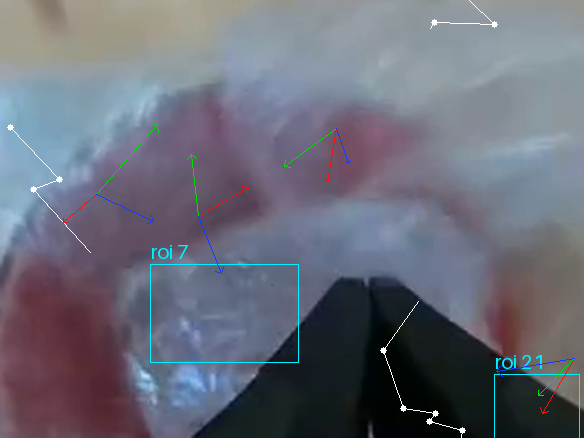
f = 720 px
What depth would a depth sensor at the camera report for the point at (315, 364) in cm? roughly 7.4 centimetres
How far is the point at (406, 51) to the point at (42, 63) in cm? roughly 12.0 centimetres
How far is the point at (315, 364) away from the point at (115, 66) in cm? roughly 18.1 centimetres
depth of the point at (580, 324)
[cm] roughly 20.8 centimetres
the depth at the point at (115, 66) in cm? roughly 23.2 centimetres
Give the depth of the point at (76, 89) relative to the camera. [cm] roughly 23.0 centimetres
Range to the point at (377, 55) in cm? roughly 23.4 centimetres
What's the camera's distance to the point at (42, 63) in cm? roughly 23.3 centimetres
